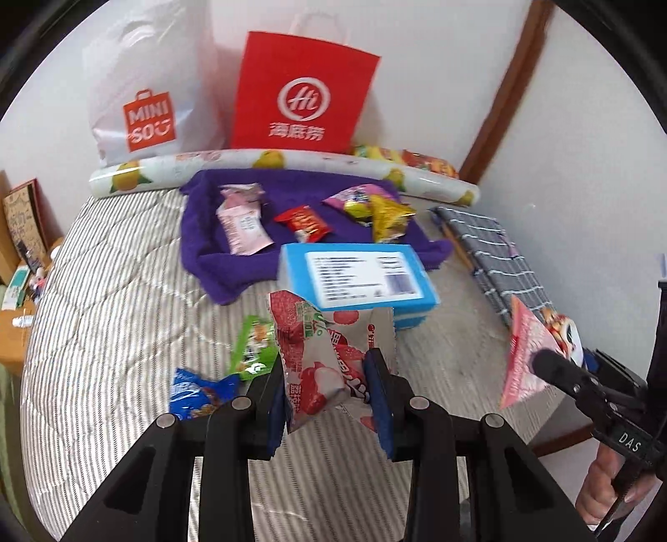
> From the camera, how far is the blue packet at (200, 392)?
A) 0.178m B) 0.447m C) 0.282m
A) 0.178m
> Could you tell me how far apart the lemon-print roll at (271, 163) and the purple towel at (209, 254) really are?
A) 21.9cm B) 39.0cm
A) 21.9cm
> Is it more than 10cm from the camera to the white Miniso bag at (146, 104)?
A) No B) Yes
B) Yes
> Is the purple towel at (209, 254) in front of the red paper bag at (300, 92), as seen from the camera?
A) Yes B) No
A) Yes
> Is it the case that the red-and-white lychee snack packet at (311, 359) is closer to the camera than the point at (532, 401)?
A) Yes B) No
A) Yes
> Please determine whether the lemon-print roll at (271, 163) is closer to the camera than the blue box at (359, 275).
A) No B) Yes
A) No
